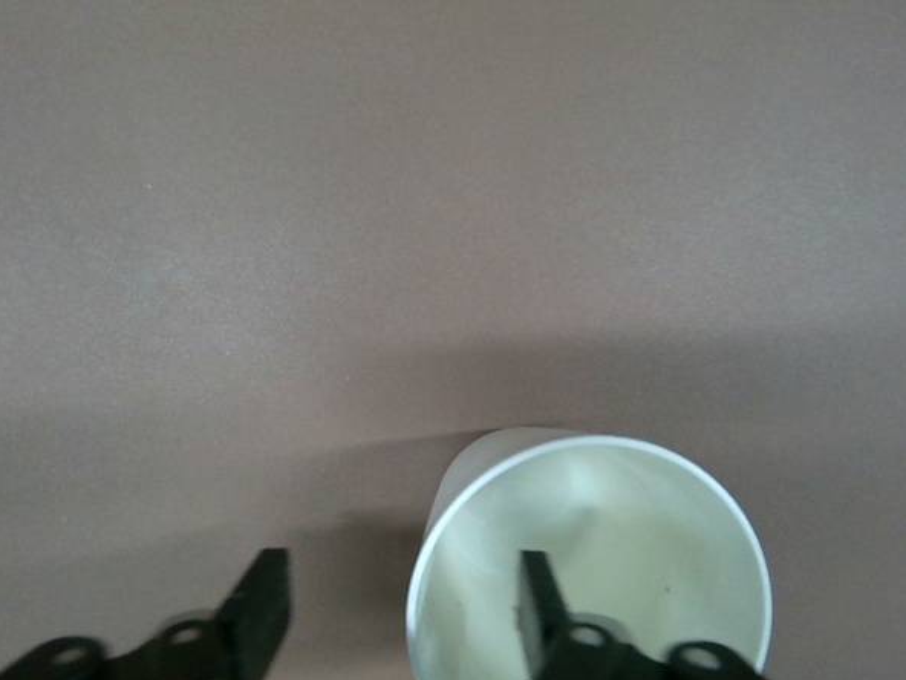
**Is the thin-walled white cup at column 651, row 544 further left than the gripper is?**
No.

